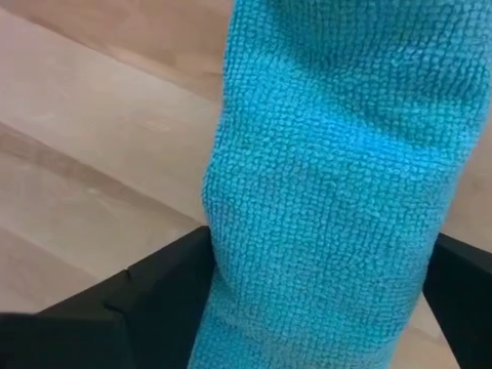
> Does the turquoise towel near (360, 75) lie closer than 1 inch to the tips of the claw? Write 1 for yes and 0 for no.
0
